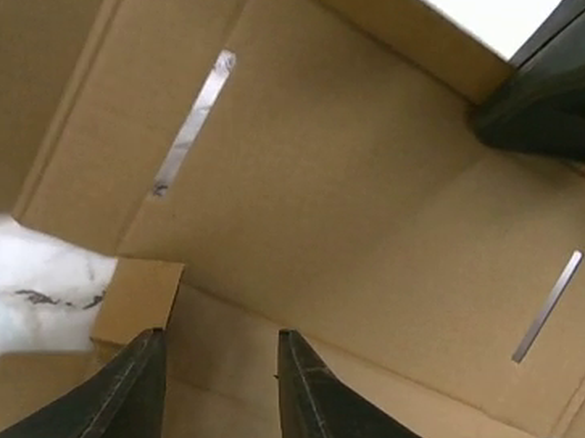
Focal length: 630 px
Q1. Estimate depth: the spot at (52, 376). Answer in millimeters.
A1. About 149 mm

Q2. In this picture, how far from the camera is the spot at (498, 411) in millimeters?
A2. About 206 mm

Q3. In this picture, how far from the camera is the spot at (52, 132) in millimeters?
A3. About 137 mm

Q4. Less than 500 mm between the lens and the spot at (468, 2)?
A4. Yes

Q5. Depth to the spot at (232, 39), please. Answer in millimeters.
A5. About 146 mm

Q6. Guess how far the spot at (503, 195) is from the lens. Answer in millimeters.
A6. About 187 mm

